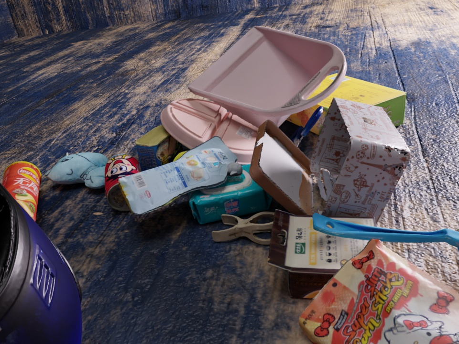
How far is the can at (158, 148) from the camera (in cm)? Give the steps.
Edge pixels: (141, 169), (179, 143)
True size: about 8.9 cm
Size in the image = sqrt((179 - 141)^2 + (169 - 143)^2) = 46 px
Focal length: about 440 px
Depth = focal length * true size / size in the image = 440 * 8.9 / 46 = 85.1 cm
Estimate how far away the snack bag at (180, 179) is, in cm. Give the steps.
Edge pixels: (126, 200), (233, 153)
True size: about 18.4 cm
Size in the image = sqrt((233 - 126)^2 + (200 - 153)^2) = 117 px
Depth = focal length * true size / size in the image = 440 * 18.4 / 117 = 69.2 cm
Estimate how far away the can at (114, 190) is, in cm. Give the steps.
Edge pixels: (127, 154), (112, 208)
True size: about 9.9 cm
Size in the image = sqrt((127 - 112)^2 + (208 - 154)^2) = 56 px
Depth = focal length * true size / size in the image = 440 * 9.9 / 56 = 77.8 cm
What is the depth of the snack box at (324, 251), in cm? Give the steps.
Edge pixels: (275, 211), (362, 249)
True size: about 11.8 cm
Size in the image = sqrt((362 - 275)^2 + (249 - 211)^2) = 95 px
Depth = focal length * true size / size in the image = 440 * 11.8 / 95 = 54.7 cm
